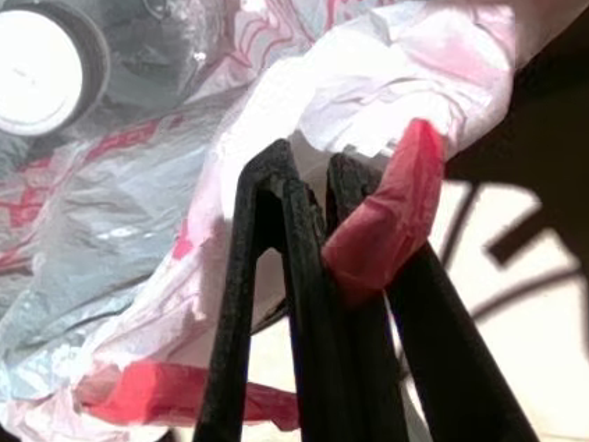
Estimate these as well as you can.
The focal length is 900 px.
Quick one: point <348, 105> or point <4, 67>, which is farther out from the camera?
Answer: point <4, 67>
How far is point <464, 200> from where the picture was taken?
Answer: Maybe 44.6 centimetres.
What is the Euclidean distance between point <4, 67> and point <348, 105>?
Answer: Looks like 12.5 centimetres.
Point <77, 36> is how far from point <464, 200>?
Answer: Close to 26.8 centimetres.
Estimate the distance from the camera to point <77, 36>.
Answer: 21.8 centimetres from the camera.
